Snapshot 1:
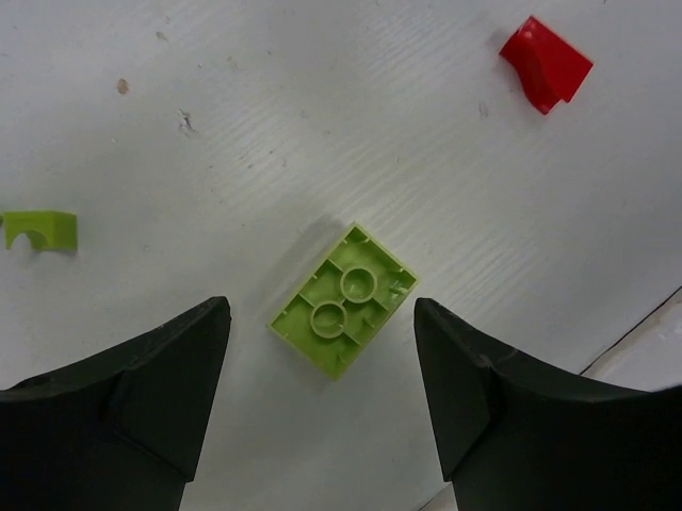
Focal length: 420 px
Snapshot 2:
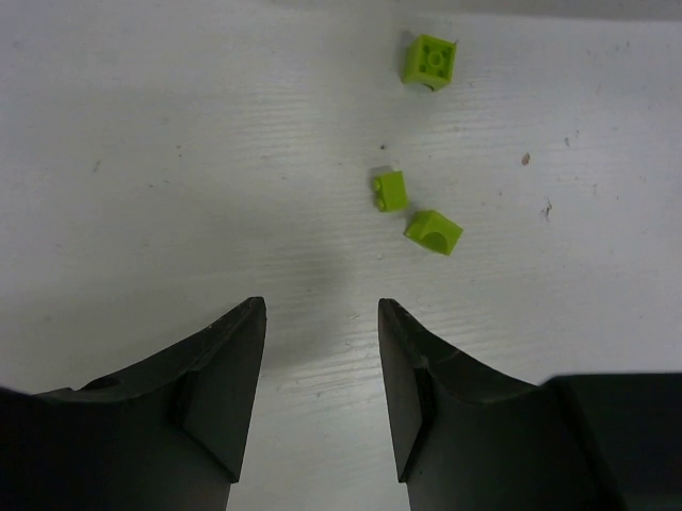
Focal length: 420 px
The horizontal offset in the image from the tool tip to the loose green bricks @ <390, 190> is 25 mm to the right.
